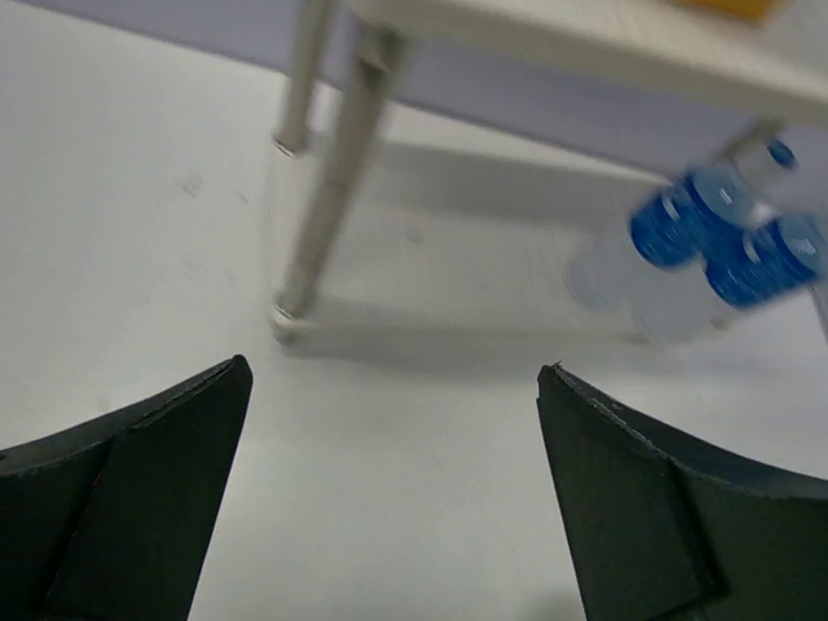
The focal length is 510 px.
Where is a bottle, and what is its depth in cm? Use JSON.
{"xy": [691, 219], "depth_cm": 37.5}
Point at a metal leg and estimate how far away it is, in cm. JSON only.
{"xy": [381, 48], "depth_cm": 18.5}
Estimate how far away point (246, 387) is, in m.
0.149
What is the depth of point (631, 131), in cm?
65.6
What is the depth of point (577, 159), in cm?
68.1
